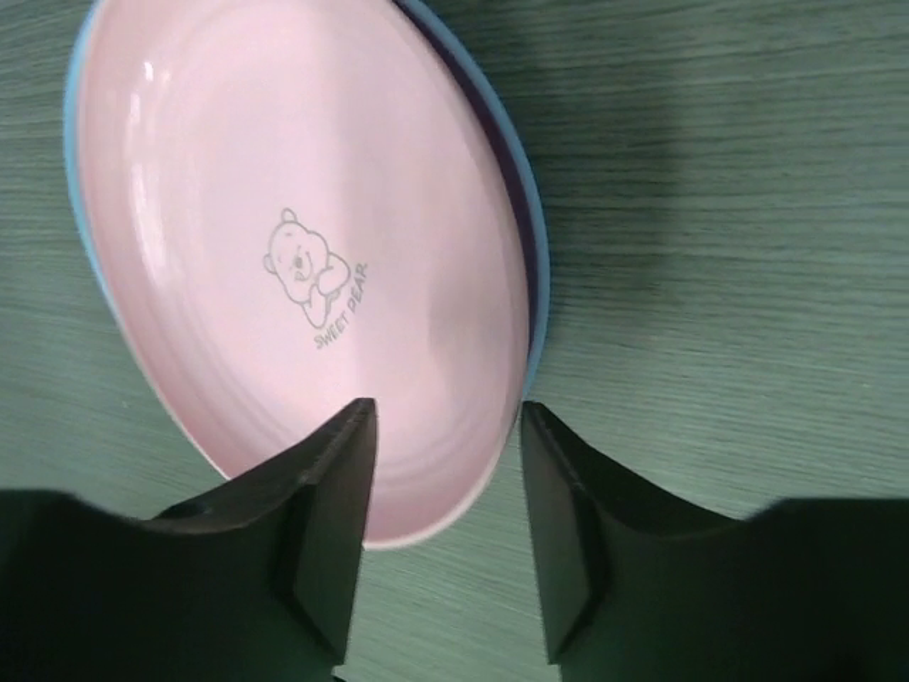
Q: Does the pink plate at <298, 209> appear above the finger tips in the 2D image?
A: Yes.
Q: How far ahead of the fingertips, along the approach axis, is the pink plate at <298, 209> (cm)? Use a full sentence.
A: The forward distance from the fingertips along the gripper's axis to the pink plate at <298, 209> is 7.3 cm.
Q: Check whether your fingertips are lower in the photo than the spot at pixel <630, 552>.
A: No.
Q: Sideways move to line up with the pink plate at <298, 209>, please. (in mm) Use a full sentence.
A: Laterally, the pink plate at <298, 209> lies away from the gripper tips by 51 mm to the left.
